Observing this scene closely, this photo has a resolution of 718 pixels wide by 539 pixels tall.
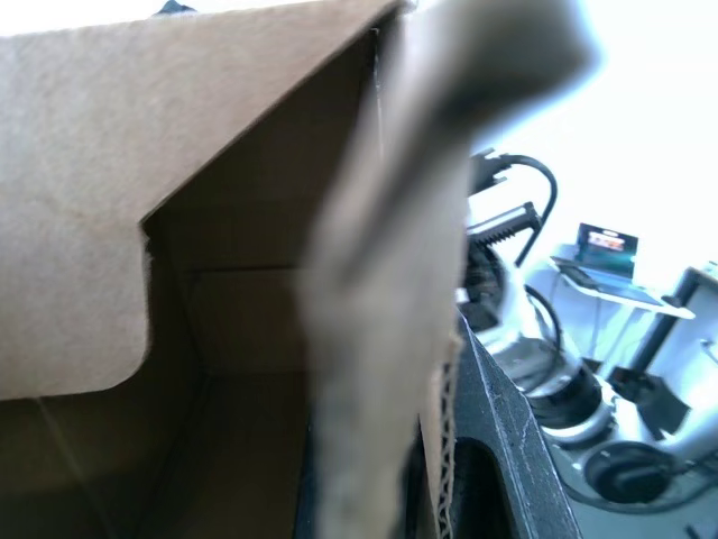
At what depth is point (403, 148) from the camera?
73mm

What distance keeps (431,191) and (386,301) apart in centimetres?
2.0

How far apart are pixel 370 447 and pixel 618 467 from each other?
0.365 m

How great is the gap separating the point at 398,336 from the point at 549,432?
0.329m

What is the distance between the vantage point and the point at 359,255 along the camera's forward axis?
0.078 m

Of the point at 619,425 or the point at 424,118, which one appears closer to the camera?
the point at 424,118

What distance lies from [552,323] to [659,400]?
5.15 inches

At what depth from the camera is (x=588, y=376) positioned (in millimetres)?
337

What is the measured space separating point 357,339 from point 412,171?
31mm

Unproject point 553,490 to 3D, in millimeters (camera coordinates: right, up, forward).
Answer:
(28, -33, 62)

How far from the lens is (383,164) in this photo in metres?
0.076

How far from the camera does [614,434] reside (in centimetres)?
34.4

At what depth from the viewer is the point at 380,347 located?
7.6cm

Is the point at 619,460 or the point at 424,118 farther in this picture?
the point at 619,460

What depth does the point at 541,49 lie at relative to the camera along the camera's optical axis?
0.058 metres

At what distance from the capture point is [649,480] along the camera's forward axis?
0.344 meters

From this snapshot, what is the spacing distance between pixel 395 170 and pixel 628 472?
0.386m

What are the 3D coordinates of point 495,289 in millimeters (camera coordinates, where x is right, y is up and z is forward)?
(71, -13, 232)

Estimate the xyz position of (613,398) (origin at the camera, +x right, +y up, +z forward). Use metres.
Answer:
(0.200, -0.106, 0.342)

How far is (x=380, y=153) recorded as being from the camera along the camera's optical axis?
0.078 m

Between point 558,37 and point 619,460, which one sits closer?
point 558,37
